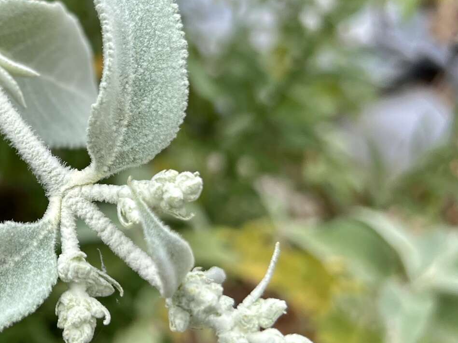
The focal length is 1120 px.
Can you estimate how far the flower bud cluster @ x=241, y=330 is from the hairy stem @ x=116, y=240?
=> 2.0 cm
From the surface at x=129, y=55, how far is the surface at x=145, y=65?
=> 0.4 cm
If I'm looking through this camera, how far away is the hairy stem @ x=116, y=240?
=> 14.6 cm
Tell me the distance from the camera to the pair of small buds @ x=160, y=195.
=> 14.5 cm
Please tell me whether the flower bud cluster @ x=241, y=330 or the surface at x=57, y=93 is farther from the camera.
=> the surface at x=57, y=93
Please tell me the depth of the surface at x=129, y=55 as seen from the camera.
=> 14.8 cm
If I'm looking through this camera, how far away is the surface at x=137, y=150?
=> 15.1 cm
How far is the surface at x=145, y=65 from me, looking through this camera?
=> 15.1 cm
